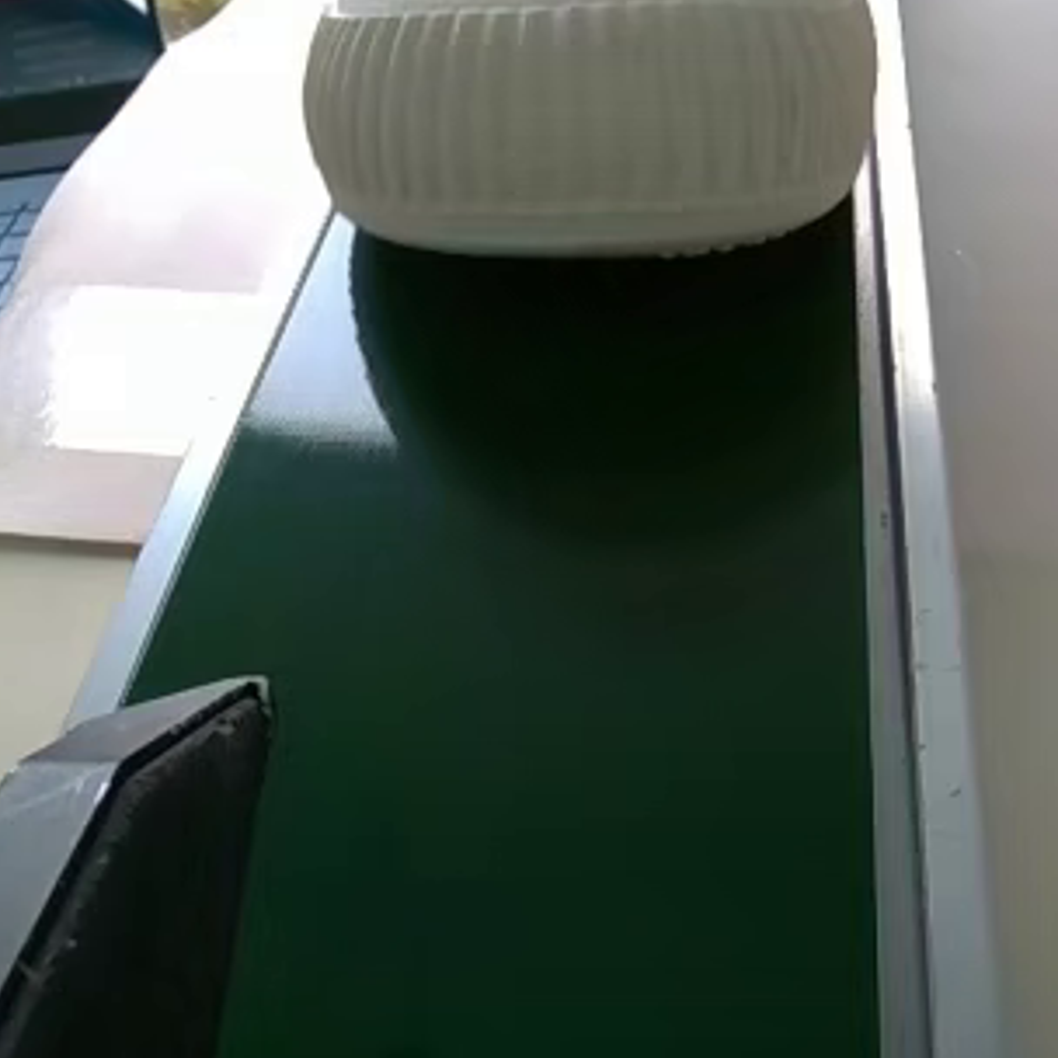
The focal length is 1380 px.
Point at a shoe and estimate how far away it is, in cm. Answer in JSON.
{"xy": [607, 50], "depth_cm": 17.3}
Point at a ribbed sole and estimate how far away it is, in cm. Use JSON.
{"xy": [569, 127], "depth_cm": 17.7}
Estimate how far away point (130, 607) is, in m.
0.17
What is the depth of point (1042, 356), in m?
0.24
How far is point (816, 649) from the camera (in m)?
0.14
